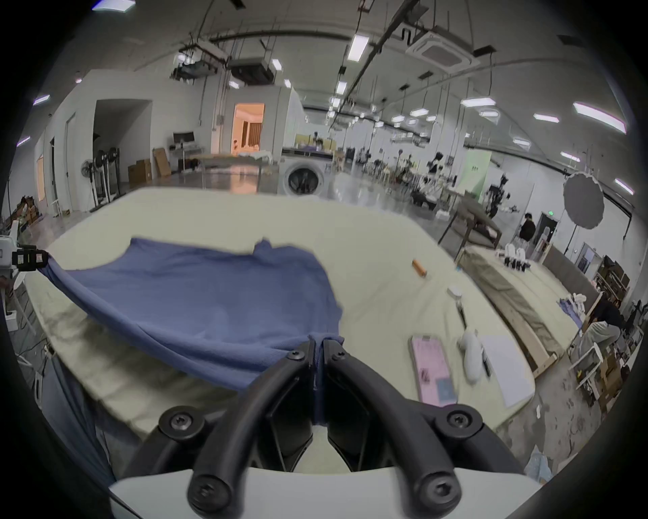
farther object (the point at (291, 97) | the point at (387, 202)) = point at (291, 97)
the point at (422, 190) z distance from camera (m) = 4.41
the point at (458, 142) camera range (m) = 5.00
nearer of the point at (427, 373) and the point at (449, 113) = point at (427, 373)
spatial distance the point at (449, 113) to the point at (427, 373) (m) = 8.07
